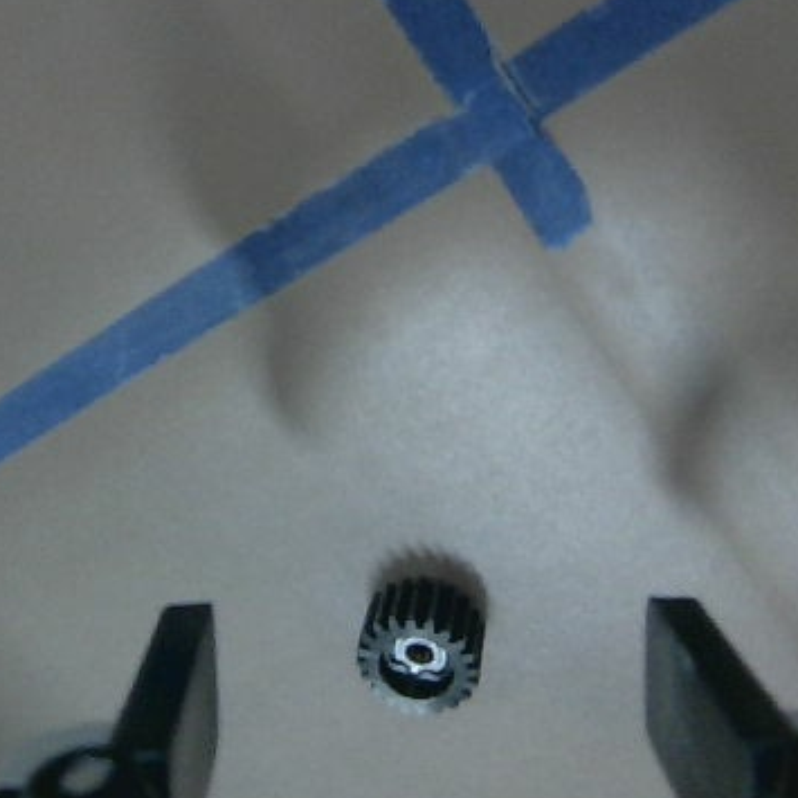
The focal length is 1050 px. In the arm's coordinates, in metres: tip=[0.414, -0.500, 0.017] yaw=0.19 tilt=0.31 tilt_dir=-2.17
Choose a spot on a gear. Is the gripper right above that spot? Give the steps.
Gear: pixel (419, 650)
Where the gripper would land: (449, 555)
Gap right in the picture ≈ -0.005 m
Gap up in the picture ≈ -0.016 m
Picture right, in the arm's axes = (cos(yaw), sin(yaw)) = (cos(0.19), sin(0.19)) = (0.982, 0.189)
Picture up, in the arm's axes = (-sin(yaw), cos(yaw)) = (-0.189, 0.982)
Move = gap right × picture right + gap up × picture up = -0.005 × (0.982, 0.189) + (-0.016) × (-0.189, 0.982) = (-0.002, -0.017) m
New position = tip + move = (0.414, -0.500) + (-0.002, -0.017) = (0.412, -0.517) m
Distance to move = √((-0.002)² + (-0.017)²) = 0.017 m
Lined up (within 0.02 m)? 0.017 < 0.02, so yes
